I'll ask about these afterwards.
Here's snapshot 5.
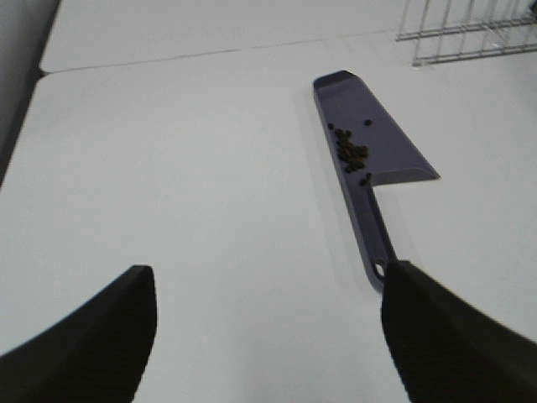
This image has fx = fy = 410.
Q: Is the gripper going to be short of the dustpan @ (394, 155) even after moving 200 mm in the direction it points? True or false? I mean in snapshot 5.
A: True.
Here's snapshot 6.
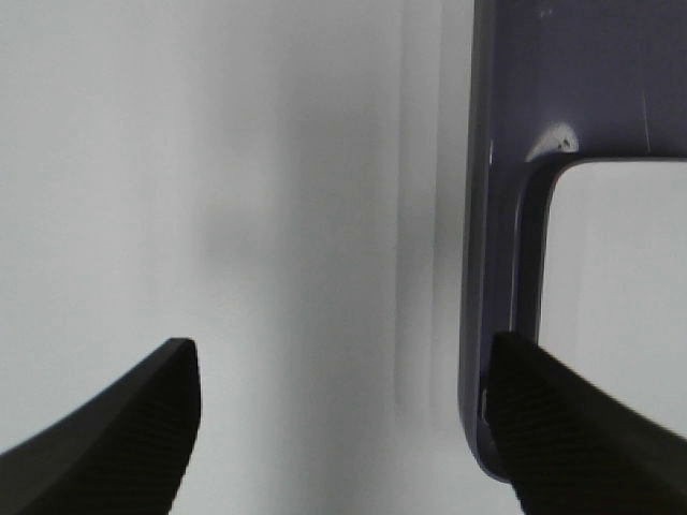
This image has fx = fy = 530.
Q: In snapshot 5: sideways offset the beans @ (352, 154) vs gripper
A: Right by 112 mm.
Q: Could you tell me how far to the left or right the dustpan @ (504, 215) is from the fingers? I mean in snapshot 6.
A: Right by 81 mm.
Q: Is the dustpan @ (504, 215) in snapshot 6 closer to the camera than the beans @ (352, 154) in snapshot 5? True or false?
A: True.
